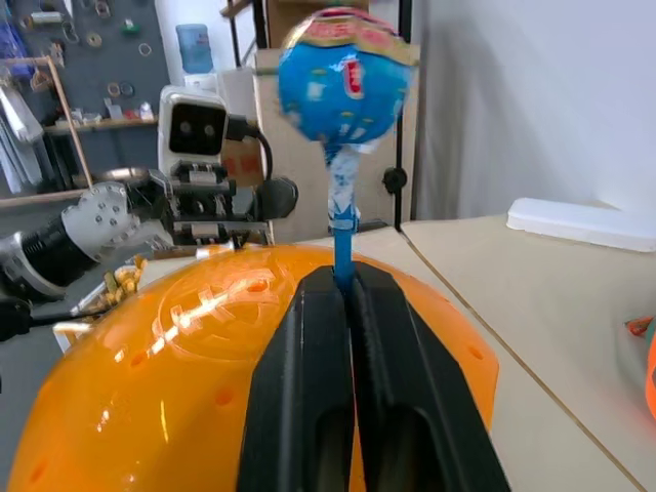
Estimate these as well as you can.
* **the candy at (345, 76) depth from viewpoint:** 9.6 cm
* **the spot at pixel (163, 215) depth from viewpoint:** 30.1 cm
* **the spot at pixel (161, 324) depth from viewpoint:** 14.1 cm
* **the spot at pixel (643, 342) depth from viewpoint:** 41.8 cm
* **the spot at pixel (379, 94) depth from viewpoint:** 9.7 cm
